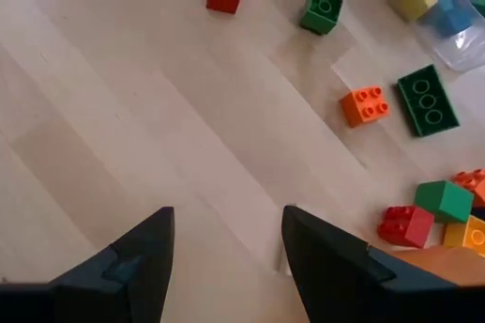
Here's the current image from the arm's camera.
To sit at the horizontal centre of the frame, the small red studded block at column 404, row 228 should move left.
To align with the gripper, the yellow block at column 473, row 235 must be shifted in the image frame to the left.
